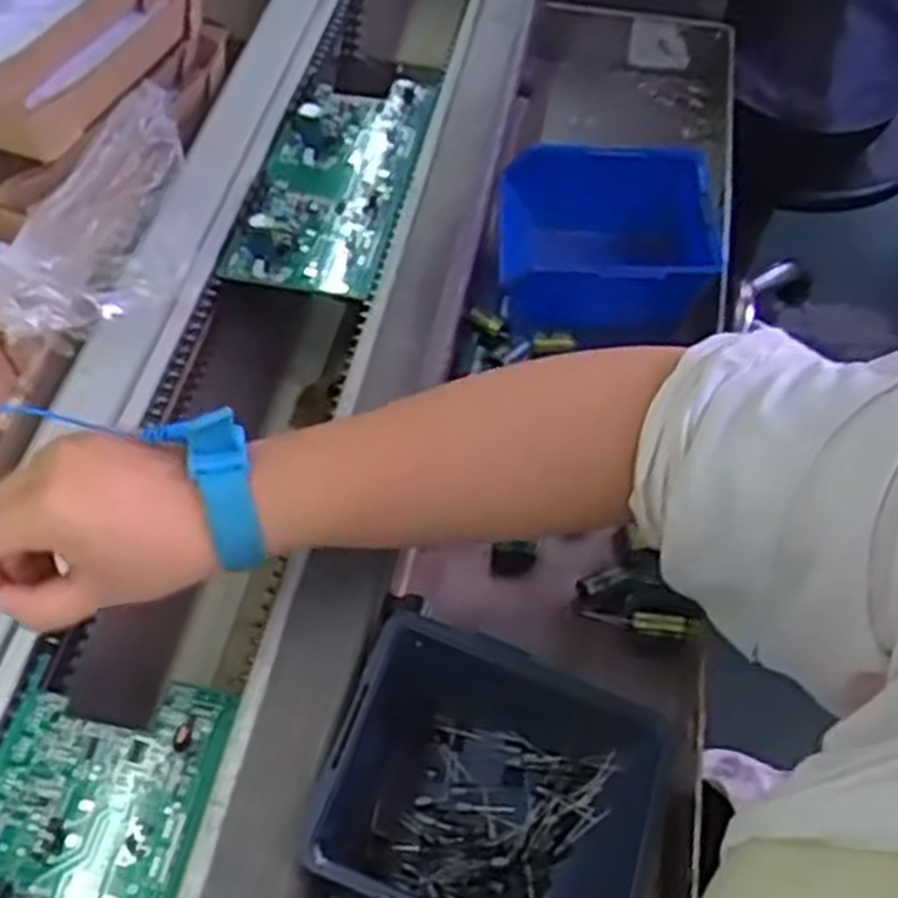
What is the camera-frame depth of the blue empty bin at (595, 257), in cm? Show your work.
Edges: (497, 245), (721, 245)
Real span parallel to the image plane ≈ 14.2 cm
Span in the image = 721 - 497 = 224 px
Focal length ≈ 1010 px
Depth = focal length * real span / span in the image = 1010 * 14.2 / 224 = 64.0 cm
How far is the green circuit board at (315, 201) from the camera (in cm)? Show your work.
Edges: (397, 74), (319, 293)
Real span parallel to the image plane ≈ 15.1 cm
Span in the image = sqrt((397 - 319)^2 + (293 - 74)^2) = 232 px
Depth = focal length * real span / span in the image = 1010 * 15.1 / 232 = 65.7 cm
